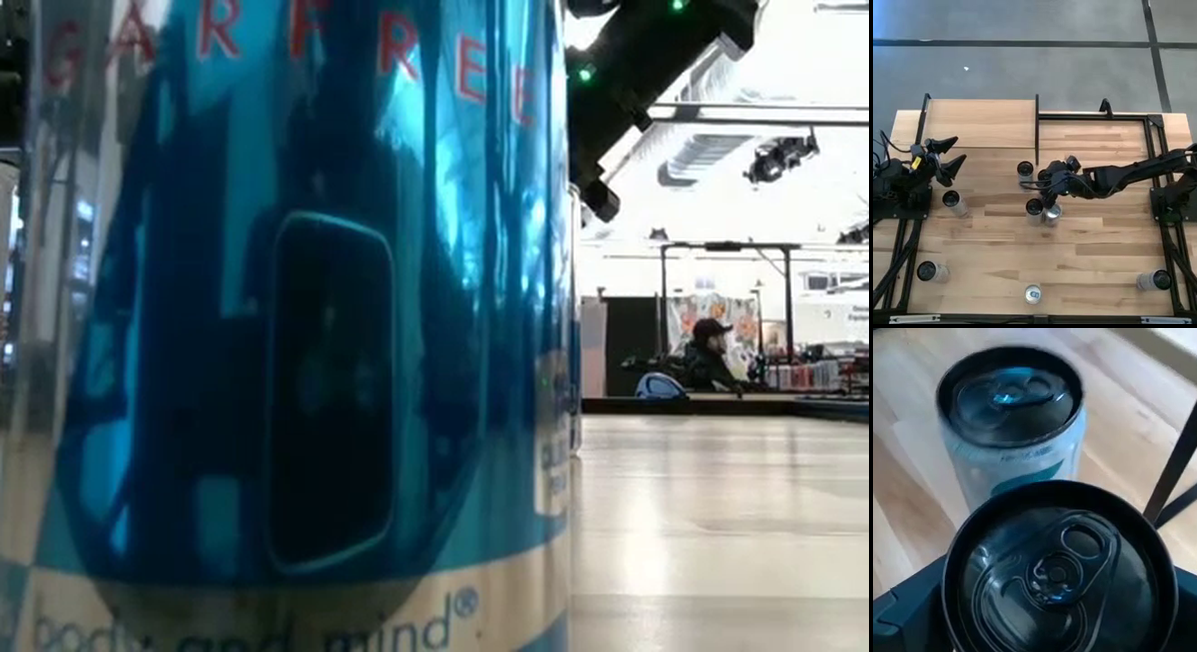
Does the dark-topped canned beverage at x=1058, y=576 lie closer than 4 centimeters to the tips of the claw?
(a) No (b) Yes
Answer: b
